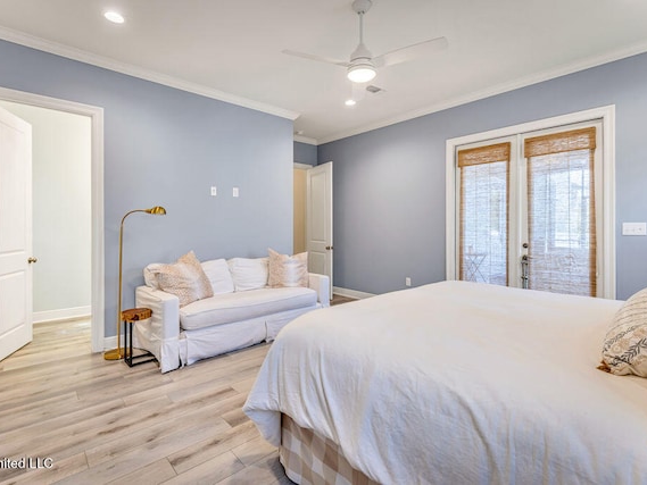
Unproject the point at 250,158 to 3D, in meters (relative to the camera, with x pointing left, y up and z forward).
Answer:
(0.93, 1.07, 4.25)

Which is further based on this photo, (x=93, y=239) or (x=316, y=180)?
(x=316, y=180)

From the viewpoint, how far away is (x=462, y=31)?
2728 millimetres

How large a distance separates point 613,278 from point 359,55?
3.03m

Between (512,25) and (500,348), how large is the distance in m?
2.65

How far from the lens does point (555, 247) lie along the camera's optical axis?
11.7 ft

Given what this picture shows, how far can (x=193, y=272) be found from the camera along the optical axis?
127 inches

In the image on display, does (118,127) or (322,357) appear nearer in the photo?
(322,357)

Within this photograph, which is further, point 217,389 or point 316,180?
point 316,180

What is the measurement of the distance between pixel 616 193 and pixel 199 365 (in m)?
4.05

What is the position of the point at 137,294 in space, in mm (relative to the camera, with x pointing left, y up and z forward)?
(1831, -513, 3255)

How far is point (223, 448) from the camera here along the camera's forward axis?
1.79 metres

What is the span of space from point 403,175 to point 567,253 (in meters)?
2.20

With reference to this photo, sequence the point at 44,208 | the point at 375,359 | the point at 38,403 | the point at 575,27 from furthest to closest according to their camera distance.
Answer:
1. the point at 44,208
2. the point at 575,27
3. the point at 38,403
4. the point at 375,359

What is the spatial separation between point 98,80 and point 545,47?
4.06 metres

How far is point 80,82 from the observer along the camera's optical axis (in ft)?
9.87

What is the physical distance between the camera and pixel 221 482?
1.55 meters

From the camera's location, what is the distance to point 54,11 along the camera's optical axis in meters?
2.41

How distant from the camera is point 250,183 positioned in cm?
426

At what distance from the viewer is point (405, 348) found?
4.07 feet

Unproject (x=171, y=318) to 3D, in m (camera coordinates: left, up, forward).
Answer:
(1.27, -0.63, 2.77)

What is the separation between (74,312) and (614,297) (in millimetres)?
6152

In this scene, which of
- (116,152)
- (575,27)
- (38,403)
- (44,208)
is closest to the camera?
(38,403)
